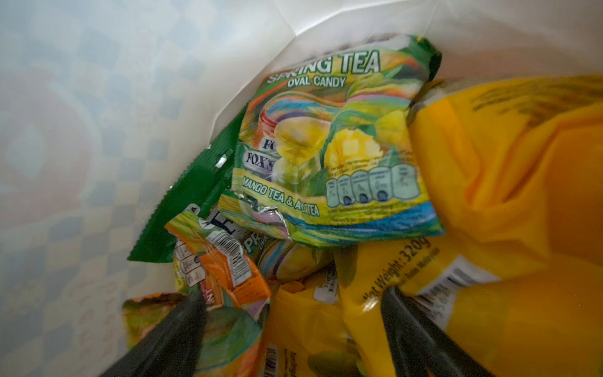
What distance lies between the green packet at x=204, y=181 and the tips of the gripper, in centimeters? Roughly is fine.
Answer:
Approximately 9 centimeters
